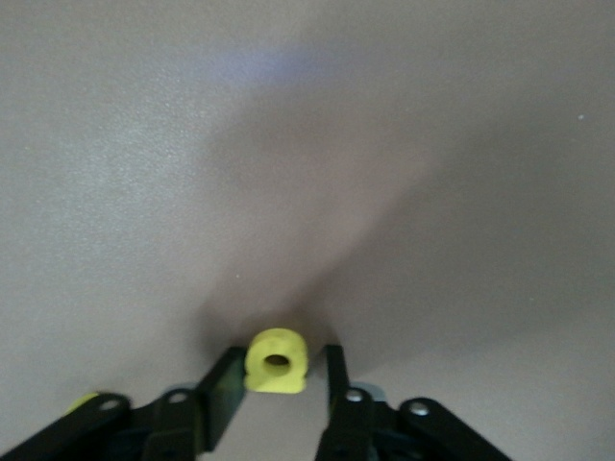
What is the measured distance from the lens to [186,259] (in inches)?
5.67

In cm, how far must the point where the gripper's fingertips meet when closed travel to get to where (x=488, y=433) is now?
9.8

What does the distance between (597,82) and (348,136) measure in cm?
9.2

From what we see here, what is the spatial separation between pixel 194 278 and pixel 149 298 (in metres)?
0.020

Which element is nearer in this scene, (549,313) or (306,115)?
(306,115)

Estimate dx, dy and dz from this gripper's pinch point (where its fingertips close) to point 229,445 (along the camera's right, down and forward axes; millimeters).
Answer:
(-26, 36, 2)

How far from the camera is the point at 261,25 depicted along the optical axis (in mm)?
125

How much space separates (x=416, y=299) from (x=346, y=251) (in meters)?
0.036

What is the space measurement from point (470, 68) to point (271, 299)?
11.3 cm

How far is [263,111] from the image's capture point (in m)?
0.132

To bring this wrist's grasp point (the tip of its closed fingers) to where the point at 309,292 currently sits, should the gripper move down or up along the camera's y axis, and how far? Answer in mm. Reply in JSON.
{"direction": "up", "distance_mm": 36}

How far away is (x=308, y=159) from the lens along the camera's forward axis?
0.136m

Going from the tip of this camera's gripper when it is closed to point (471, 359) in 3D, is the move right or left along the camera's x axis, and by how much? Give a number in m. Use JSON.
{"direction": "right", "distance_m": 0.080}

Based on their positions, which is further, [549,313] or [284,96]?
[549,313]

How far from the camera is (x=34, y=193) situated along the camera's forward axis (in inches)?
5.35

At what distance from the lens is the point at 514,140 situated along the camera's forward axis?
13.7 centimetres

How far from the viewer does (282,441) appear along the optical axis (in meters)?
0.166

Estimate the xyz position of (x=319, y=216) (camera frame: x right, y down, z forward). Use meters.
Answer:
(0.004, -0.006, 0.142)

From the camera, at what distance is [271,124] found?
0.133 meters

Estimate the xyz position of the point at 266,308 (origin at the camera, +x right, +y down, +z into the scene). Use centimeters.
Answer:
(-1.7, 3.1, 15.0)

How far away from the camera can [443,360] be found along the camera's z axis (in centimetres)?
15.8

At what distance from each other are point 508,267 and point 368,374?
0.073 metres

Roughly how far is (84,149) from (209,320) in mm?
79

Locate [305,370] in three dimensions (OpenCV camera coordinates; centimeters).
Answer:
(-0.2, 5.4, 14.6)
